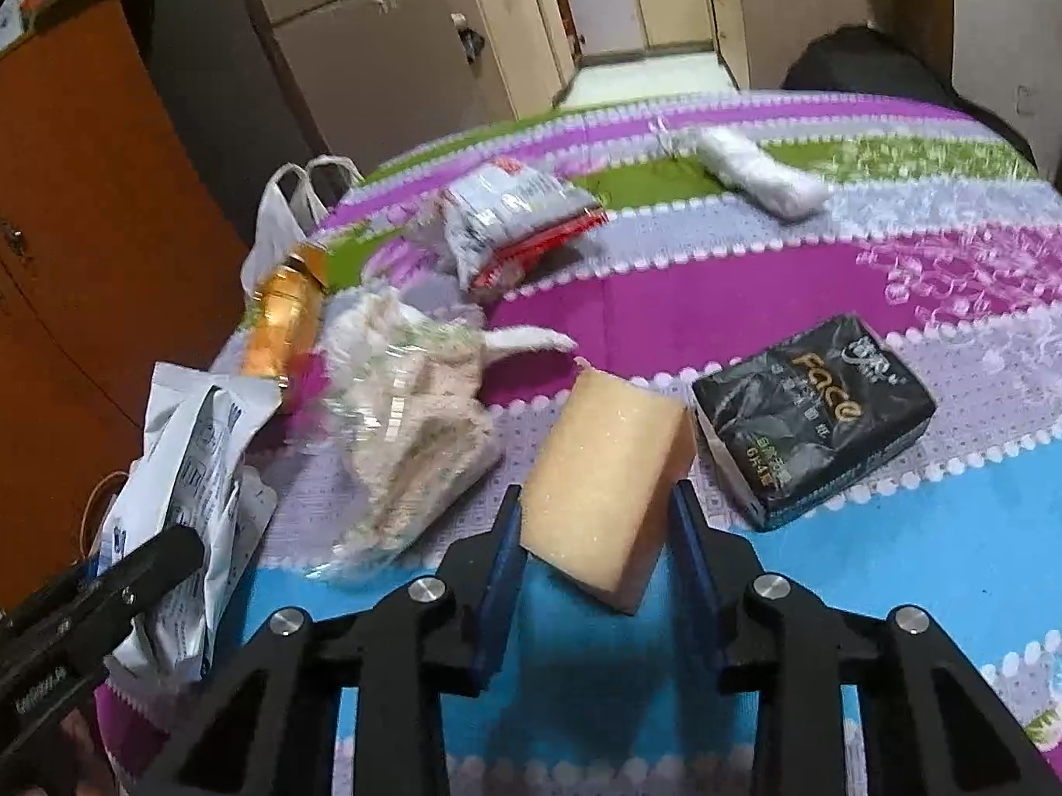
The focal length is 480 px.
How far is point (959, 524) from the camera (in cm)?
10.7
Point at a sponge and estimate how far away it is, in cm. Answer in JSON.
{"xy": [604, 484], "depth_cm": 10.7}
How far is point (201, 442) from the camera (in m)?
0.133
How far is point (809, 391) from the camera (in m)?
0.126
